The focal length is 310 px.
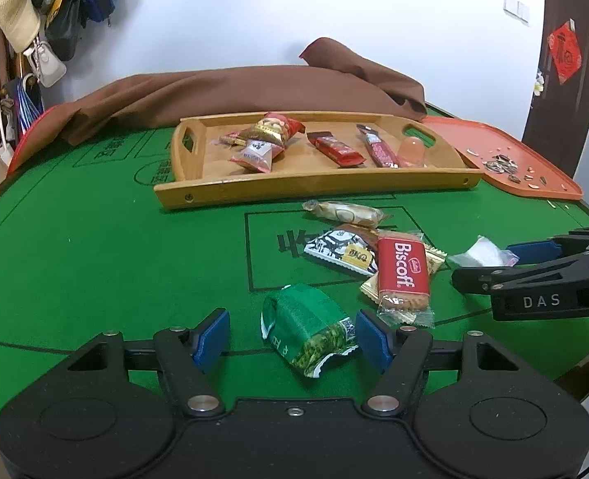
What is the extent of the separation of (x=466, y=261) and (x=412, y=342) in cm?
15.8

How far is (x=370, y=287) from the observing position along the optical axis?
19.1cm

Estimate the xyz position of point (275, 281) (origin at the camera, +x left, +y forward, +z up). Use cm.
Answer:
(1.3, 20.8, -2.8)

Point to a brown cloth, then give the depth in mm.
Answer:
(235,93), 494 mm

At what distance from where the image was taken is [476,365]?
0.070 metres

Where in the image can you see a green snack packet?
(306,326)

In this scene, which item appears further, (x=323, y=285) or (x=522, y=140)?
(x=522, y=140)

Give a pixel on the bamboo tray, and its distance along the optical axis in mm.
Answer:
(296,185), 286 mm

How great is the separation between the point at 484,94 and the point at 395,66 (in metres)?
0.469

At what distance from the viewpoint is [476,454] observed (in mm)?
39

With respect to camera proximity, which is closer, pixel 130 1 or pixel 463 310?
pixel 463 310

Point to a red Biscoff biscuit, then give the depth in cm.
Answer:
[402,275], 19.2 cm

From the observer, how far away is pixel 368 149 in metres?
0.397

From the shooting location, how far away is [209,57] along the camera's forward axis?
874 mm

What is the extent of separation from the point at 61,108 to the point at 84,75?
66.4 centimetres

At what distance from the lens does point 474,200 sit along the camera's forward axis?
324mm

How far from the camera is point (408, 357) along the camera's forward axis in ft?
0.266

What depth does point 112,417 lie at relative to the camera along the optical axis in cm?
4.8

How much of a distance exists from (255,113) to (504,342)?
45.8 cm

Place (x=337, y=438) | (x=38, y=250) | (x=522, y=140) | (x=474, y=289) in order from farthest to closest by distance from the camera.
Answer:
(x=522, y=140)
(x=38, y=250)
(x=474, y=289)
(x=337, y=438)

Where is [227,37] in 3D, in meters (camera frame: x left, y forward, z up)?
(0.224, 0.843, 0.669)
